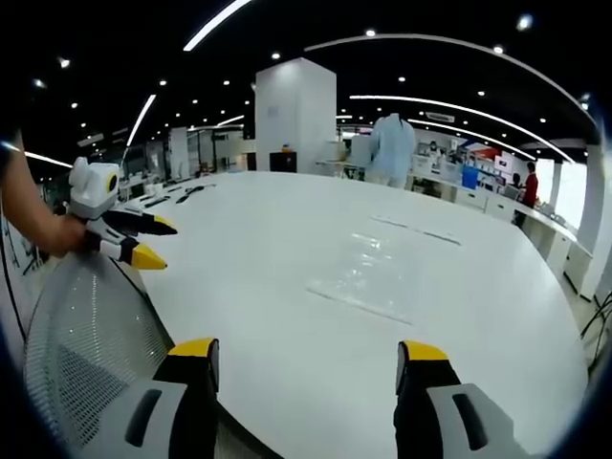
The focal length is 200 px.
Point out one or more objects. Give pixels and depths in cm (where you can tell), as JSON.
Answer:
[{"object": "bag", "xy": [375, 273], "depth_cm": 33.7}, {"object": "pale coat", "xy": [389, 148]}]

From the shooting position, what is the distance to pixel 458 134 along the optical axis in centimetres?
447.7

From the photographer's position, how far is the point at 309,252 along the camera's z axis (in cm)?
40.2

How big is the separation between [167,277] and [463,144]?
23.500 feet

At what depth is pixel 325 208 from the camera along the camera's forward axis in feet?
2.16

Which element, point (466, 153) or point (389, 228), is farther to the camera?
point (466, 153)

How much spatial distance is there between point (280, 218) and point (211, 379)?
0.53 metres

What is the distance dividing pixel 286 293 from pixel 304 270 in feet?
0.22

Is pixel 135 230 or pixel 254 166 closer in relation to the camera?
pixel 135 230

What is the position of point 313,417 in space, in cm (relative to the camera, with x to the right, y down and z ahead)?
(0.6, 15.5, 13.4)

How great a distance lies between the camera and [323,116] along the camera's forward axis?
2.98 m

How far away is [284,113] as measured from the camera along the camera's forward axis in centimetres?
273.6

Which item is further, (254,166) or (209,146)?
(209,146)

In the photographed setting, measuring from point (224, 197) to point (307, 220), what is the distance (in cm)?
47.6

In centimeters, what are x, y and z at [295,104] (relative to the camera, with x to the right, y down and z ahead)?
(-16.6, -219.8, 258.7)

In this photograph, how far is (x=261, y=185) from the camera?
1.06 m

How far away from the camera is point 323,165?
120.75 inches

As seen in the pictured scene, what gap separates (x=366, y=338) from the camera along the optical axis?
0.717 ft
